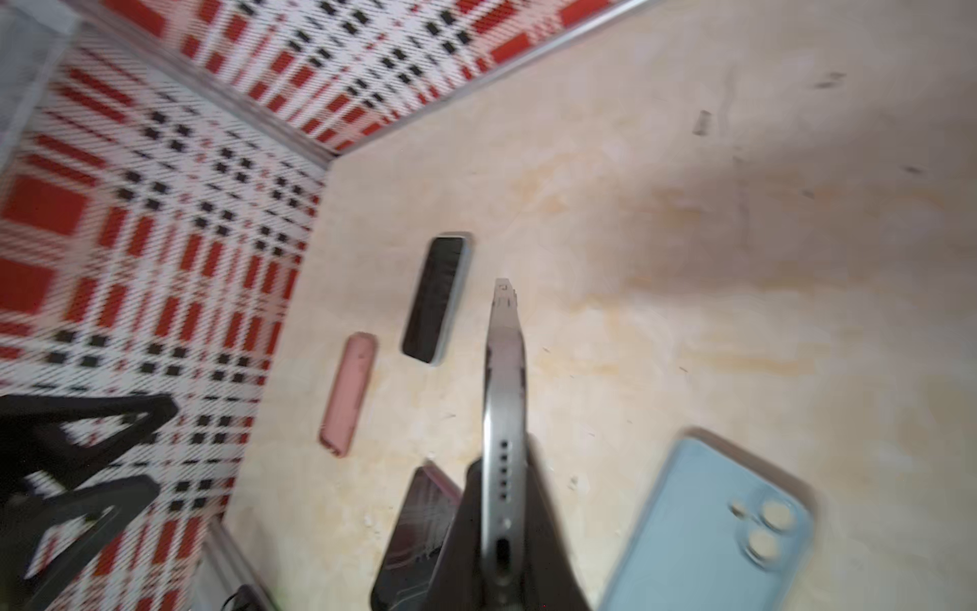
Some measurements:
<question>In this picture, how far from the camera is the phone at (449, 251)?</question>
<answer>That's 42.0 centimetres.</answer>
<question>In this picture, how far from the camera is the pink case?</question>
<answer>That's 48.8 centimetres.</answer>
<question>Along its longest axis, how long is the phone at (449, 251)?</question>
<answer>It's about 15.0 centimetres long.</answer>
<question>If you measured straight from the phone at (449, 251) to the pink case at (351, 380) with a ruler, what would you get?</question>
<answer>23.2 centimetres or so.</answer>
